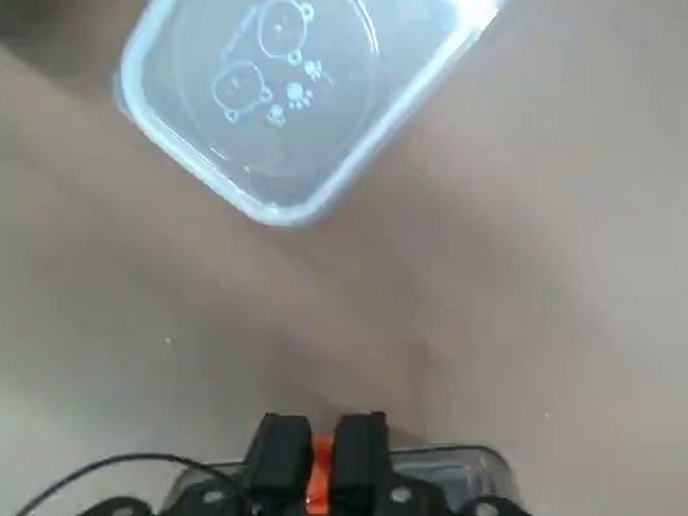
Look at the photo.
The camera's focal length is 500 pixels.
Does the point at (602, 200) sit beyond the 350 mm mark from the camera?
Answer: No
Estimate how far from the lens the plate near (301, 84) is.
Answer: 230 mm
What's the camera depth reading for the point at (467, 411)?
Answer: 290 mm
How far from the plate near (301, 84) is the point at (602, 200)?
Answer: 153 mm
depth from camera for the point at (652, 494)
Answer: 303 mm
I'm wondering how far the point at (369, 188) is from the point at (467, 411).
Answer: 146 mm
